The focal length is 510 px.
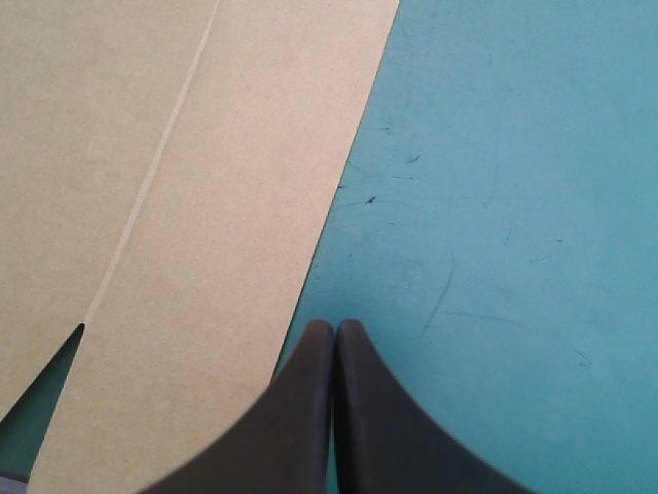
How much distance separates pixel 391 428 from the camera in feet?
0.247

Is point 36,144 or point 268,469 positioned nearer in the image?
point 268,469

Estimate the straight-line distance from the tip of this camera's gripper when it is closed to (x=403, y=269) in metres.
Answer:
0.154

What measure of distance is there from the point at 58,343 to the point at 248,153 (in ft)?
0.460

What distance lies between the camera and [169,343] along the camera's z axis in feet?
0.874

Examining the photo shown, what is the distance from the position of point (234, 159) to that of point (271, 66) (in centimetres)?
5.8

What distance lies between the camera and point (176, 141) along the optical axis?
0.283 metres

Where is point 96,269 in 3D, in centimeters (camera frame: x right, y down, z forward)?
(-12.3, 2.5, 27.3)

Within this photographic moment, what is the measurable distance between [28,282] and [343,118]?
19.1cm

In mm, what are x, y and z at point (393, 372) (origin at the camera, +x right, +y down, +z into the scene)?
(34, 77, 263)

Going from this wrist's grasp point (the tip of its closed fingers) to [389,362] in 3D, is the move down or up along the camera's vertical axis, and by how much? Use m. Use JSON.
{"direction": "down", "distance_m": 0.040}

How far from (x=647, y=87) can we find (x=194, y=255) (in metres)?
0.266

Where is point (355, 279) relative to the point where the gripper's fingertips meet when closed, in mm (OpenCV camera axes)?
(13, -2, 148)

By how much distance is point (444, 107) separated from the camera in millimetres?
285

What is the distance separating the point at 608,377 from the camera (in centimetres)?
26.2

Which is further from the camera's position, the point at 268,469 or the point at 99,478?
the point at 99,478

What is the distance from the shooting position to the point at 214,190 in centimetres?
27.9

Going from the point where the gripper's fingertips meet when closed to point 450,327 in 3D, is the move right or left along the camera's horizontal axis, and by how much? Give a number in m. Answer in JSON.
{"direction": "right", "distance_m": 0.063}

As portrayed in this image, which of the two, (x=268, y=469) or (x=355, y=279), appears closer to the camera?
(x=268, y=469)

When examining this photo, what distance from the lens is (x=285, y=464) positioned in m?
0.065

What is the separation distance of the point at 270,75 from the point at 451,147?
0.109m

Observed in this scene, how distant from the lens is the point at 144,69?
289 millimetres

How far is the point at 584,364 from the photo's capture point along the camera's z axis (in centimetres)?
26.3

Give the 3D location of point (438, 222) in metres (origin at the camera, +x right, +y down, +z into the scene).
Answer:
(0.060, 0.000, 0.275)

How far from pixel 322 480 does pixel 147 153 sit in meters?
0.251
